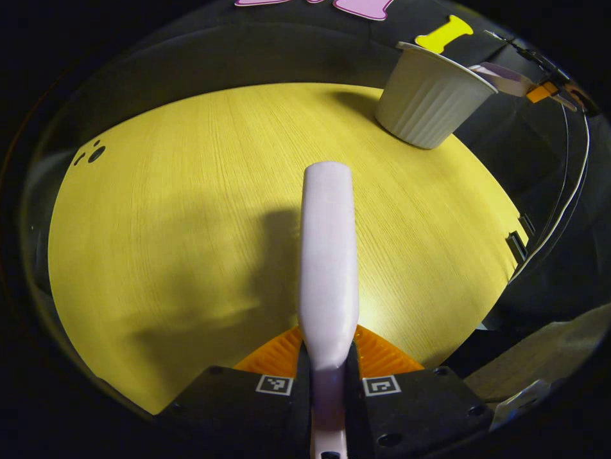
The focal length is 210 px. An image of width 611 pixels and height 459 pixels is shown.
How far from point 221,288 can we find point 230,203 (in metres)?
0.109

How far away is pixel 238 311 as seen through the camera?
0.179 m

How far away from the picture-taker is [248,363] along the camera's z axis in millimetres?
84

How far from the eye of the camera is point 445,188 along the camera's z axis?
318 millimetres

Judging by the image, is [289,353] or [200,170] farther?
[200,170]

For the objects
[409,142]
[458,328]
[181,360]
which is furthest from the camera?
[409,142]

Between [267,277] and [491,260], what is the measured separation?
15.33 inches

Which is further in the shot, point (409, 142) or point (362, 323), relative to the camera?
point (409, 142)

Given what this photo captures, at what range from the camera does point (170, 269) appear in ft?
0.593

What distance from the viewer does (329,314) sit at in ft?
0.312

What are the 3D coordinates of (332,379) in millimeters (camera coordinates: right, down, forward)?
(12, 93, 83)

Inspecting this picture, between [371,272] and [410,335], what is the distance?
105mm

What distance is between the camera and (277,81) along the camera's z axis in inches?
14.96

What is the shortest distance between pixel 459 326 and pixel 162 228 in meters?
0.413

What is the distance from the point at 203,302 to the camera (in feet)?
0.578

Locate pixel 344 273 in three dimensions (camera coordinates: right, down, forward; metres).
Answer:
(0.020, 0.026, 0.105)

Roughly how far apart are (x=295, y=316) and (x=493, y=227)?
17.27 inches

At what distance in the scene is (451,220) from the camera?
0.282m

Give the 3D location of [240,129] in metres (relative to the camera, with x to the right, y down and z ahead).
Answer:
(-0.111, -0.184, 0.289)

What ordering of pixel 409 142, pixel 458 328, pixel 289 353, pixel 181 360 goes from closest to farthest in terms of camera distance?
pixel 289 353 < pixel 181 360 < pixel 458 328 < pixel 409 142

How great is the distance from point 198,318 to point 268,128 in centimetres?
31.9

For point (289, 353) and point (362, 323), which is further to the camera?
point (362, 323)

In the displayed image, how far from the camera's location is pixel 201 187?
0.750 feet
